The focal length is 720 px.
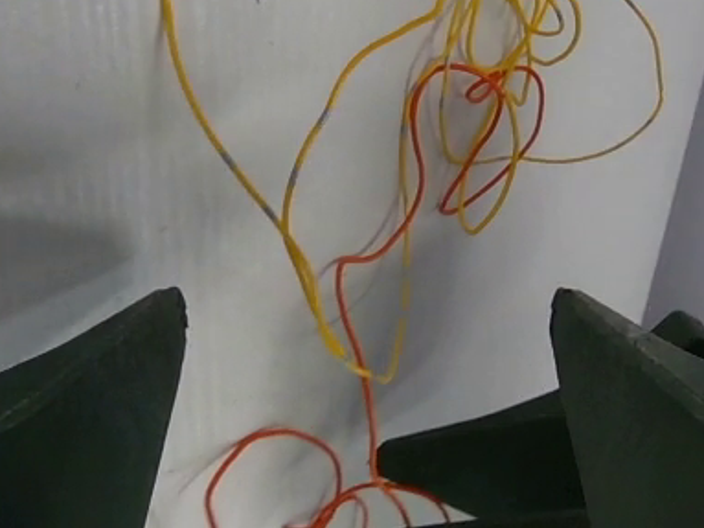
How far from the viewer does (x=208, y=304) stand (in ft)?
0.59

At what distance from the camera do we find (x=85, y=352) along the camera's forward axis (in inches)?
4.19

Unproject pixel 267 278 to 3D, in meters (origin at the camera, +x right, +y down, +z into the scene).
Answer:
(-0.022, 0.004, 0.194)

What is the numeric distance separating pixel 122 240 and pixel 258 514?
0.12 meters

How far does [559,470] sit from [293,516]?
0.09m

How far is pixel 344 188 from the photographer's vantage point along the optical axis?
207mm

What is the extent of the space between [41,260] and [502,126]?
186mm

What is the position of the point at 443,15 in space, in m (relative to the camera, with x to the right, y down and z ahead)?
(0.028, -0.076, 0.215)

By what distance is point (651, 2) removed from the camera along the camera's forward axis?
0.36 meters

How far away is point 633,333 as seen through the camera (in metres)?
0.11

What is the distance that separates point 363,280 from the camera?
23.2 centimetres

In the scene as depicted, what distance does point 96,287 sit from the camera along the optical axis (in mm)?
151

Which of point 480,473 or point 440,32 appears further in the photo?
point 480,473

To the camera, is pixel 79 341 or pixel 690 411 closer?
pixel 690 411

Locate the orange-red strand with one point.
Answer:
[274,435]

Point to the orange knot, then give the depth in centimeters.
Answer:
[517, 6], 24.4 centimeters

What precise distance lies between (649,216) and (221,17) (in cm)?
43.1

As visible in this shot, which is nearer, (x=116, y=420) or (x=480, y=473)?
(x=116, y=420)

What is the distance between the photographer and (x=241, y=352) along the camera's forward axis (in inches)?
7.74
